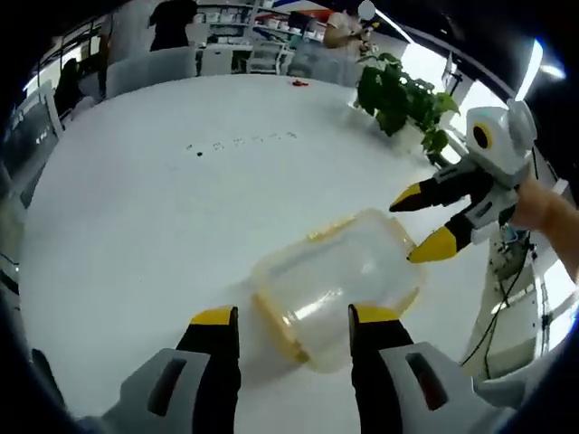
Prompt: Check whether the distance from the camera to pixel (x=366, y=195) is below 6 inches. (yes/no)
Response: no

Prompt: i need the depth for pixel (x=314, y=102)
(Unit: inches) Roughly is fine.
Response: 24 inches

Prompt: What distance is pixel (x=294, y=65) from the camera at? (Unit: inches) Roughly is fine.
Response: 69 inches

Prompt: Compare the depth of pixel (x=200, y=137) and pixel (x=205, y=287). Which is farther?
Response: pixel (x=200, y=137)

